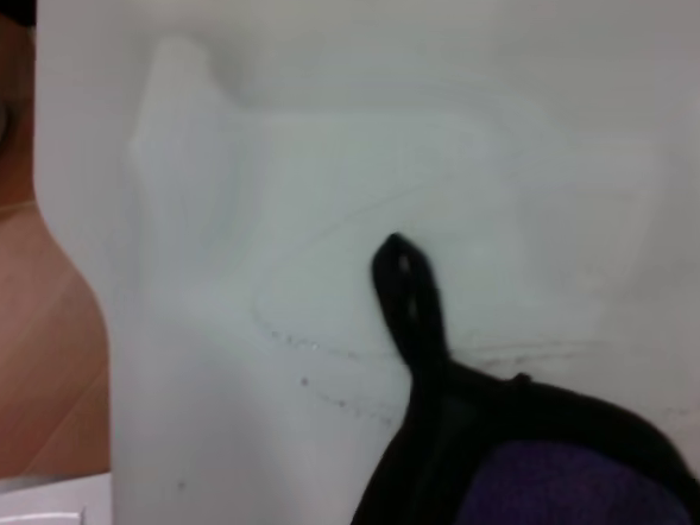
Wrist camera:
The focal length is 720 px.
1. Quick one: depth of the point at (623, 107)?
~24.4 centimetres
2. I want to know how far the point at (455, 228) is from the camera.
~23.8 centimetres
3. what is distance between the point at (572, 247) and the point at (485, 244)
~2.7 centimetres
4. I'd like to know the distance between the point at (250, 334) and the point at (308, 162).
~6.4 centimetres
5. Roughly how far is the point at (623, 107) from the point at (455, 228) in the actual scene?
~7.1 centimetres
